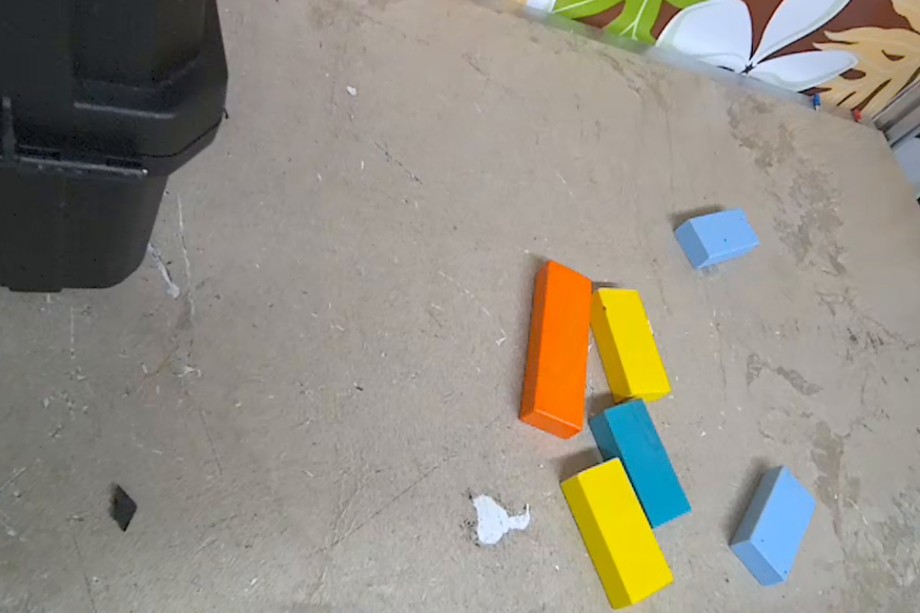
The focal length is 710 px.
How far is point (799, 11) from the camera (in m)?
0.61
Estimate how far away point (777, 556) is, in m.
0.38
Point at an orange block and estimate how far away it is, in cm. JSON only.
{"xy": [558, 338], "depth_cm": 36.3}
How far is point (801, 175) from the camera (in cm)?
59.3
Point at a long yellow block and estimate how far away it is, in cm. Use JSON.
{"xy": [621, 329], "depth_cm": 38.7}
